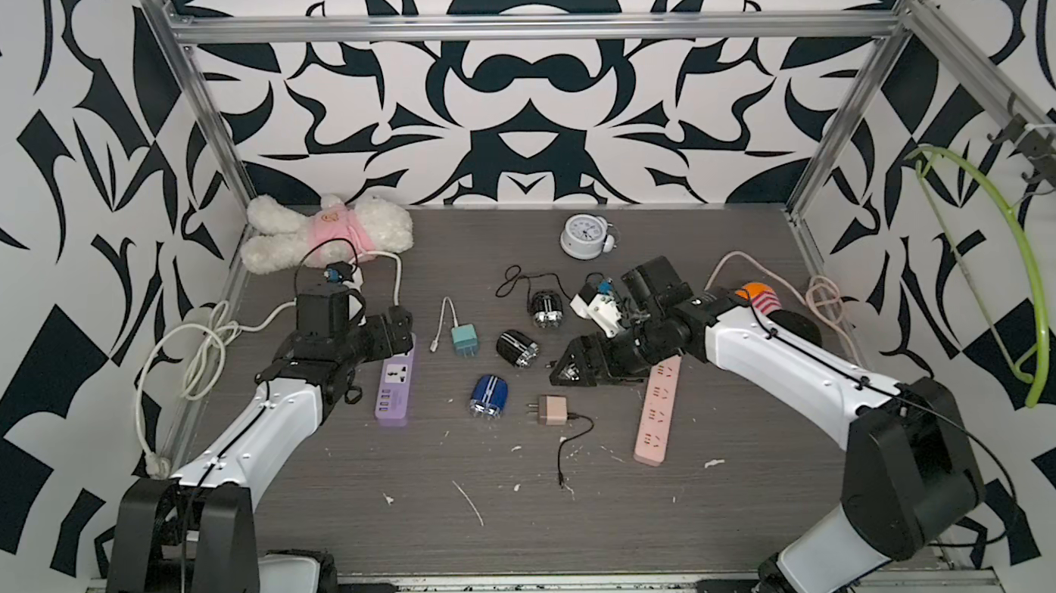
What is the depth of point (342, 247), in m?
1.029
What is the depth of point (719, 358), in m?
0.615
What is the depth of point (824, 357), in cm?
53.5
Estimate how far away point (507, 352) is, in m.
0.974
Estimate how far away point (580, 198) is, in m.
1.248
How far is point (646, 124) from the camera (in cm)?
111.3
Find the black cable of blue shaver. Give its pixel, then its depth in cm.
(572, 414), 92.1 cm
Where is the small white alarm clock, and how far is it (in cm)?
(584, 237), 112.4 cm
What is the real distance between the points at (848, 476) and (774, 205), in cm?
90.2
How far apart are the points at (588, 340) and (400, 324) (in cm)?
26.3
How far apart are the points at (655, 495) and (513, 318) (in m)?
0.377
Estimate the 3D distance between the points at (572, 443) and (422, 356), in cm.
29.3
